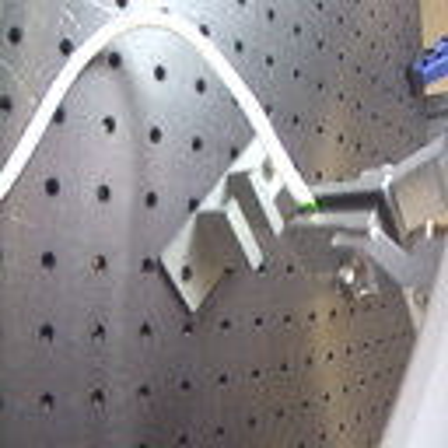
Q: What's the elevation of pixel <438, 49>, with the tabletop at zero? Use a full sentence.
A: Pixel <438, 49> is 1.1 inches above the tabletop.
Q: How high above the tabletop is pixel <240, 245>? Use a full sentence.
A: Relative to the tabletop, the height of pixel <240, 245> is 1.1 inches.
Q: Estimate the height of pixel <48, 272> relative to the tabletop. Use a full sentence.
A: Measured up from the tabletop, pixel <48, 272> is at 0.0 inches.
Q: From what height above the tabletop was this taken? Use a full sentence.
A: The camera is 6.6 inches above the tabletop.
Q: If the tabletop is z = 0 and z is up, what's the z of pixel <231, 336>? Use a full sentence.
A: Pixel <231, 336> is 0.0 inches above the tabletop.
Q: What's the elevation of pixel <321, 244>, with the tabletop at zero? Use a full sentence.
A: Pixel <321, 244> is 3.4 inches above the tabletop.
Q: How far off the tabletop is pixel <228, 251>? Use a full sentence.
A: Measured up from the tabletop, pixel <228, 251> is at 0.6 inches.
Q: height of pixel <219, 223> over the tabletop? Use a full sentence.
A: Measured up from the tabletop, pixel <219, 223> is at 0.8 inches.
